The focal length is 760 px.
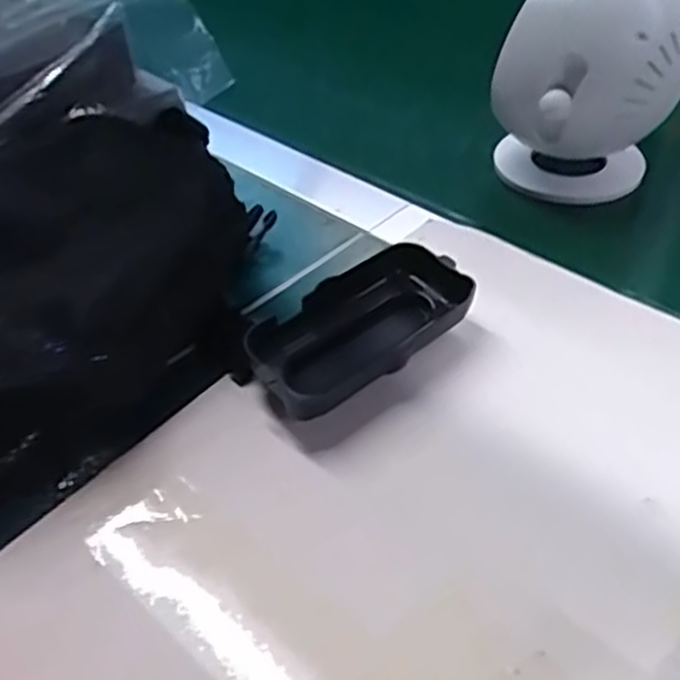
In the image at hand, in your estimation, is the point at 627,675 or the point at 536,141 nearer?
the point at 627,675

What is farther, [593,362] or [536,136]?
[536,136]

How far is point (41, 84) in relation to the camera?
39.6cm

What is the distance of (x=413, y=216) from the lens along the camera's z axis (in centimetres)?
45.3

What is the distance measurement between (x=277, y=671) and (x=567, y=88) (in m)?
0.313

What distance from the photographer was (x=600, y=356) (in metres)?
0.349

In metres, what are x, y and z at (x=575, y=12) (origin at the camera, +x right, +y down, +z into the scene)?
(0.119, -0.166, 0.379)

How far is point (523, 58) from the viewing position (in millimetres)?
398

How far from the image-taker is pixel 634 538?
28.7cm

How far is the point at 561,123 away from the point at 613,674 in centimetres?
27.2

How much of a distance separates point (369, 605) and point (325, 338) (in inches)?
5.09

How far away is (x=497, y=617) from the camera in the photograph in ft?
0.882

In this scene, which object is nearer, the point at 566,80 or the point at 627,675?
the point at 627,675

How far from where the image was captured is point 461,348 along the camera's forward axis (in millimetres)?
359

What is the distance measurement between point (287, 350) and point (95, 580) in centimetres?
12.5

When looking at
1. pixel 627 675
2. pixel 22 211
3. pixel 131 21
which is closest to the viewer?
pixel 627 675

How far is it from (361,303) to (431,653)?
167mm

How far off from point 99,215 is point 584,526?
25.4 centimetres

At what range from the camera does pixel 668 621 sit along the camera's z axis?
10.35 inches

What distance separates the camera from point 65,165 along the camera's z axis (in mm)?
364

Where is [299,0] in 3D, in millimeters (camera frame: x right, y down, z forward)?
(-43, -359, 794)

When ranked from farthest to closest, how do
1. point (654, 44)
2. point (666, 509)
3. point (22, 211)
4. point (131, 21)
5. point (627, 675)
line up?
1. point (131, 21)
2. point (654, 44)
3. point (22, 211)
4. point (666, 509)
5. point (627, 675)

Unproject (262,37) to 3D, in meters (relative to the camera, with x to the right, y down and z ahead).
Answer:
(-0.084, -0.328, 0.816)
